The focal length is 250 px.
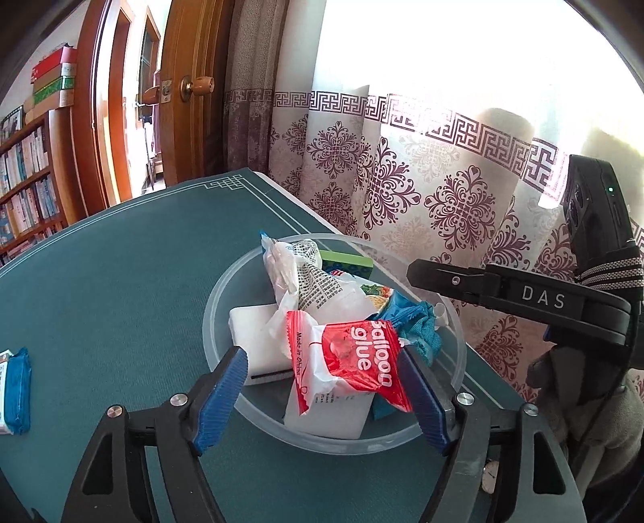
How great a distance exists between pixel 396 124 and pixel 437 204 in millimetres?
136

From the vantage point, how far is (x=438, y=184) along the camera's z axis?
1.027 feet

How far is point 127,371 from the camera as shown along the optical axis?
158mm

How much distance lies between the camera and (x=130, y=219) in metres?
0.316

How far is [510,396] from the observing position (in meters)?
0.182

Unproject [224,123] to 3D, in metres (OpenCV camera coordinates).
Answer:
(-0.374, -0.599, 0.737)

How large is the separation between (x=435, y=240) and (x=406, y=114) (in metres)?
0.210

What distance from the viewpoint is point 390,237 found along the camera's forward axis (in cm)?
37.6

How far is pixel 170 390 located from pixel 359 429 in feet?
0.487

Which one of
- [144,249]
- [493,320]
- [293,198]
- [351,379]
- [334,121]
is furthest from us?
[334,121]

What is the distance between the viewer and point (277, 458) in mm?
139

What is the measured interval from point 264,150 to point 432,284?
0.781m

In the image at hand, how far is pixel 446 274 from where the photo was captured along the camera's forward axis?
13.1cm

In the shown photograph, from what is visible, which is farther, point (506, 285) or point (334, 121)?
point (334, 121)

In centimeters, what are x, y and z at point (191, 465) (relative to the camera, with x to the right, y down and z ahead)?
(-3.4, 4.6, 4.4)

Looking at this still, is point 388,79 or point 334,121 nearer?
point 388,79

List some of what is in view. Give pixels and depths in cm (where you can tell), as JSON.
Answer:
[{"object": "clear bowl", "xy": [213, 314]}, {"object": "table", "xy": [121, 262], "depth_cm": 24.9}, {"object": "red glue packet", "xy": [354, 362], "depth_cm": 12.8}]

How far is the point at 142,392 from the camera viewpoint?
150 millimetres
